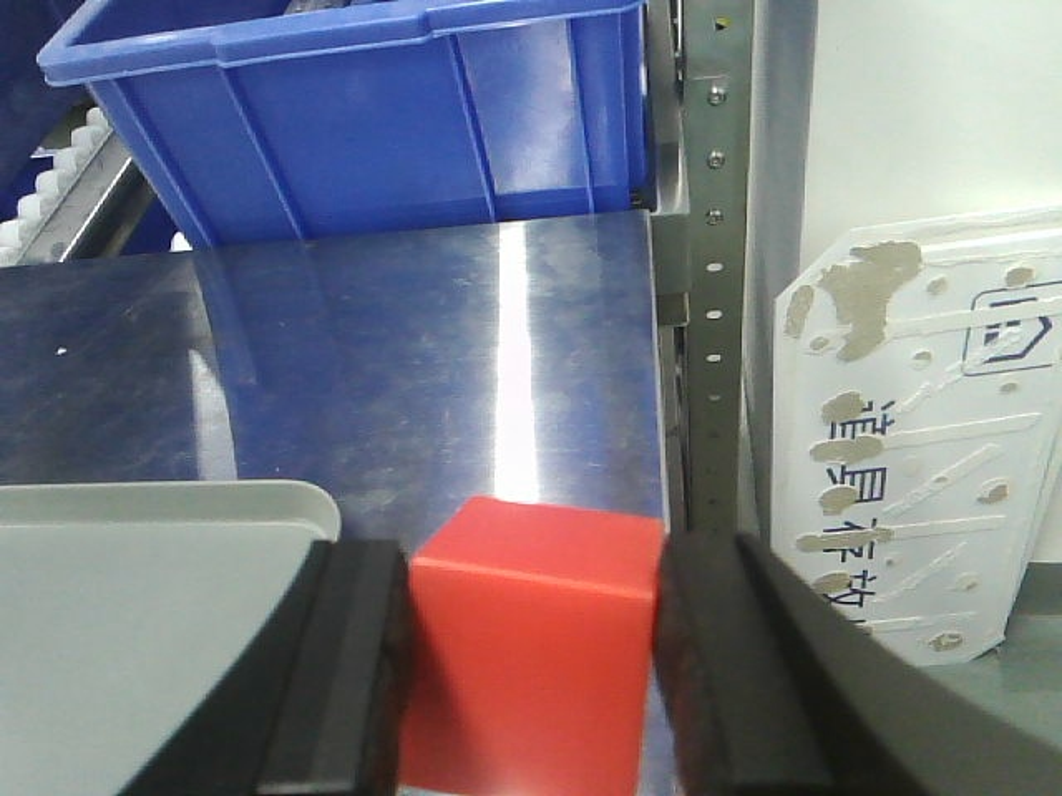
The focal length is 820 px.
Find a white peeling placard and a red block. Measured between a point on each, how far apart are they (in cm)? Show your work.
White peeling placard: at (913, 431), depth: about 84.1 cm
Red block: at (531, 616), depth: about 10.5 cm
Difference in the image plane: about 38.8 cm
Depth difference = 84.1 - 10.5 = 73.6 cm
Distance = sqrt(difference in the image plane^2 + depth difference^2) = sqrt(38.8^2 + 73.6^2) = 83.2 cm
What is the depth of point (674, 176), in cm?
53.9
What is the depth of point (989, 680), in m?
1.040
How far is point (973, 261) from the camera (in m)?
0.728
